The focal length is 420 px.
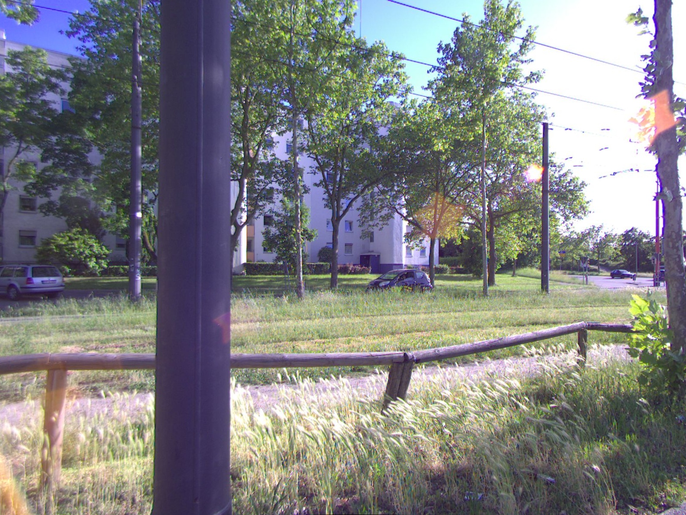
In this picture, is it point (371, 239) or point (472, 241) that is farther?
point (371, 239)

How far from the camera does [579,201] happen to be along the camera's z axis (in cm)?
3137

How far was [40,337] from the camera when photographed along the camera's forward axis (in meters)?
7.74

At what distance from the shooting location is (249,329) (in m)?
8.15

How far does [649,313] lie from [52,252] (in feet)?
140

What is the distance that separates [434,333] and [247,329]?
11.9 feet

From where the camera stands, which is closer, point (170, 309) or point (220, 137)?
point (220, 137)

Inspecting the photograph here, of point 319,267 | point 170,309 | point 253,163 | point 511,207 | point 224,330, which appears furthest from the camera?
point 319,267

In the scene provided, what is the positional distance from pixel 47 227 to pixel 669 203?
43.1 metres

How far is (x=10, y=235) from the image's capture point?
3540cm

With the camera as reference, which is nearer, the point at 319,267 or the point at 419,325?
the point at 419,325

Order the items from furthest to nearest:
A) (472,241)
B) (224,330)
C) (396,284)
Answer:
(472,241)
(396,284)
(224,330)

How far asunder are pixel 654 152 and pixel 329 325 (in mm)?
6418

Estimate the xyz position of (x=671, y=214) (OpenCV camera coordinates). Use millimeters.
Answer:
(3370, -420, 4189)

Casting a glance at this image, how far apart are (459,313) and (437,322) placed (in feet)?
4.21

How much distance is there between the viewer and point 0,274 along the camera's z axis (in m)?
18.2

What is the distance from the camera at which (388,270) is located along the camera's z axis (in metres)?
51.3

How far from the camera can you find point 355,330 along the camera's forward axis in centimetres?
871

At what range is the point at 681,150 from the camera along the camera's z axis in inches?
165

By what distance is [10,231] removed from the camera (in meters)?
35.4

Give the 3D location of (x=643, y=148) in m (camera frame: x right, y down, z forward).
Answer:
(3.27, -1.14, 4.47)

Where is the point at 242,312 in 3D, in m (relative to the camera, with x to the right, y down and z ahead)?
(-2.61, 1.39, 11.15)

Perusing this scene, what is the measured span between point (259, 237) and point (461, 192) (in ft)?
76.2
